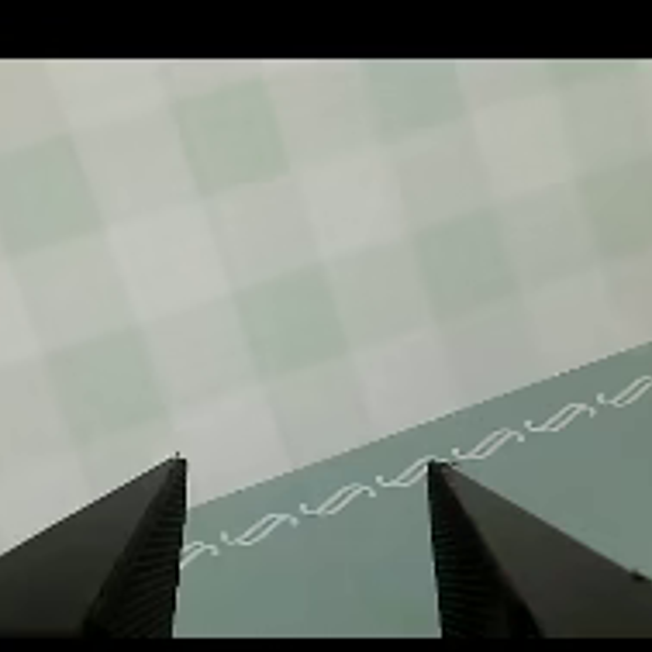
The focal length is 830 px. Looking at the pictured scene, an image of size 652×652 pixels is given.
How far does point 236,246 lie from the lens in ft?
1.10

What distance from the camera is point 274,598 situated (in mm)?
343

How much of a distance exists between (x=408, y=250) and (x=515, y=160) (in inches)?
2.36

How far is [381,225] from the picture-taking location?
346mm

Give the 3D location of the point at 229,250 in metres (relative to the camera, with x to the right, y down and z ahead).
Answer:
(-0.039, -0.031, 0.336)

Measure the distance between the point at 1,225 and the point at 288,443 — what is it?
14.2 centimetres

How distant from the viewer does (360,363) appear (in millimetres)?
347

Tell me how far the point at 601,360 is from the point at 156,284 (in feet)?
0.64

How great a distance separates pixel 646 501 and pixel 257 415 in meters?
0.18

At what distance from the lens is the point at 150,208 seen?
33.0 cm

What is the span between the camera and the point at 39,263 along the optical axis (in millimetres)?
323

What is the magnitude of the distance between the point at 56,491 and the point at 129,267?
0.309 ft

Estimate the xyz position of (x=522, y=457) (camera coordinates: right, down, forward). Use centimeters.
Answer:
(8.6, 5.7, 36.0)

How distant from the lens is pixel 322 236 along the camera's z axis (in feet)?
1.12

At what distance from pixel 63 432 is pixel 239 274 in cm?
9.4

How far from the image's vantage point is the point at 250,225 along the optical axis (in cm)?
33.7

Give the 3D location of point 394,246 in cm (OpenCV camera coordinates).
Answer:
(2.9, -3.3, 34.7)

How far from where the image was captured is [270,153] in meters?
0.34
